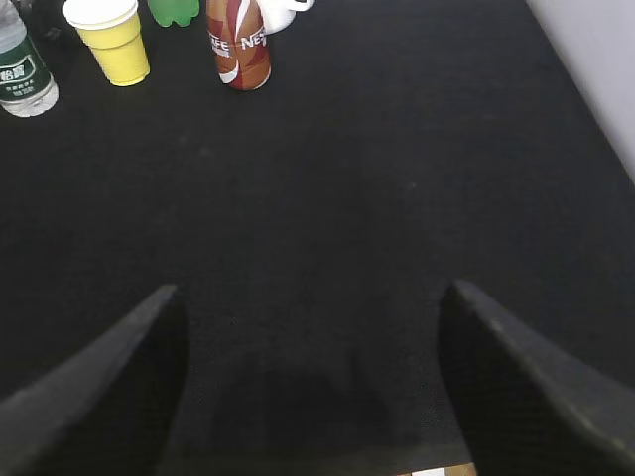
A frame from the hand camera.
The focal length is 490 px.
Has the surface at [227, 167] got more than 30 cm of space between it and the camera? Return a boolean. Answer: True
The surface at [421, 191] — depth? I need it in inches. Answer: That's 16.1 in.
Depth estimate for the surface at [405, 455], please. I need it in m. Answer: I'd estimate 0.299 m.
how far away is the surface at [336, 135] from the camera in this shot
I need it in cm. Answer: Its depth is about 45.1 cm.
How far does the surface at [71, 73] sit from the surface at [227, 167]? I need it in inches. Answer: roughly 9.1 in
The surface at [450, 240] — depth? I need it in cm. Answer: Close to 38.0 cm.
